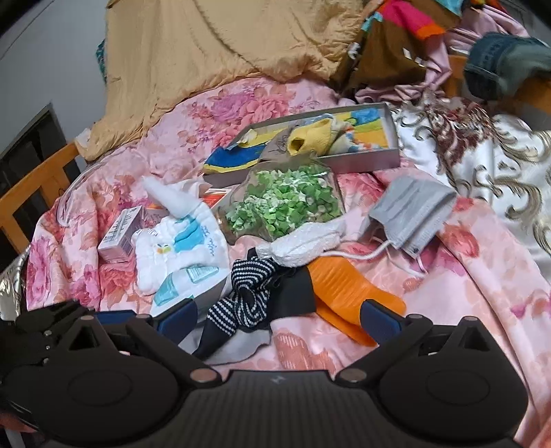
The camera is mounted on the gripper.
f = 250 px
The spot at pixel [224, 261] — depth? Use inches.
11.3 inches.
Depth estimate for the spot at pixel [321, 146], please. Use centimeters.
34.1 centimeters.
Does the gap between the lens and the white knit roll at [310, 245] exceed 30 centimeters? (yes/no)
No.
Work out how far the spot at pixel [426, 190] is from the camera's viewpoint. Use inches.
8.7 inches.
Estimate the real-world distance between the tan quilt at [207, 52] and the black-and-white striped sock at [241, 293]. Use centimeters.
91.5 centimeters.
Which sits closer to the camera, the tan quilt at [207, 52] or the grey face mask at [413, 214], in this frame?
The grey face mask.
